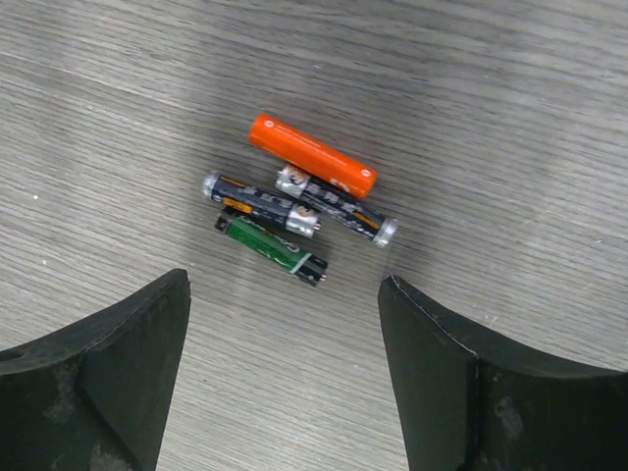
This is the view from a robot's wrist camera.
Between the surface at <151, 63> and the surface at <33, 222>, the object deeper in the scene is the surface at <33, 222>.
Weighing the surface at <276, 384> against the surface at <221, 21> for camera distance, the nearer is the surface at <221, 21>.
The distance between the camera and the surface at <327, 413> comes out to 181 mm.
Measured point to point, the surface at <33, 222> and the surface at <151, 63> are 90 mm apart.
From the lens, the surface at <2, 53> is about 151 mm away.
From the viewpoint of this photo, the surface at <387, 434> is 179 mm away.
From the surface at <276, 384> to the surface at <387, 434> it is 51 mm.
